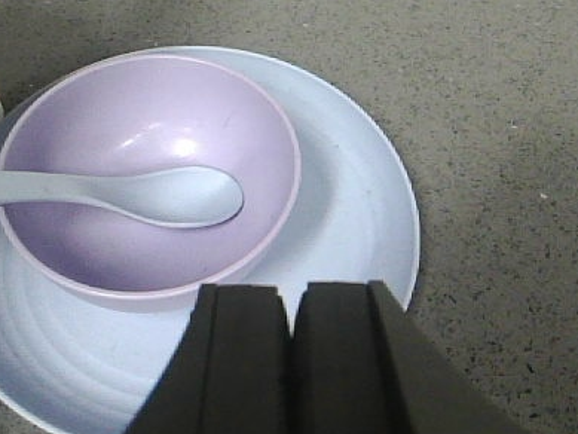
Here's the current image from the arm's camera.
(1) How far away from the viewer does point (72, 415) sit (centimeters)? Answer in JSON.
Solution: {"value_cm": 31.0}
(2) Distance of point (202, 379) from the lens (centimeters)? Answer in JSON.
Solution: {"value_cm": 9.2}
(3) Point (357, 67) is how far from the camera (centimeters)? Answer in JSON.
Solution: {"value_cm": 45.1}
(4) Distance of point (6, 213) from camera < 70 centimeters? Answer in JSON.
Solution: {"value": true}
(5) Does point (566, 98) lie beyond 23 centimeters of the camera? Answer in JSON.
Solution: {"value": true}
